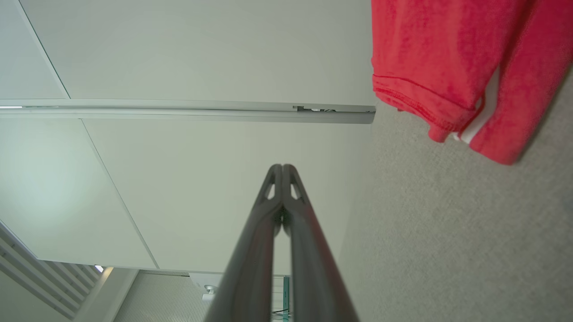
* **the spot at (x=368, y=209) observed depth:** 39.5 cm
* **measured depth of the spot at (x=429, y=89):** 16.0 cm
* **sensor-to-spot at (x=469, y=237) distance:** 16.6 cm
* **measured distance the spot at (x=368, y=209) to the spot at (x=429, y=89):** 27.7 cm
* **the spot at (x=391, y=75) observed depth:** 20.6 cm
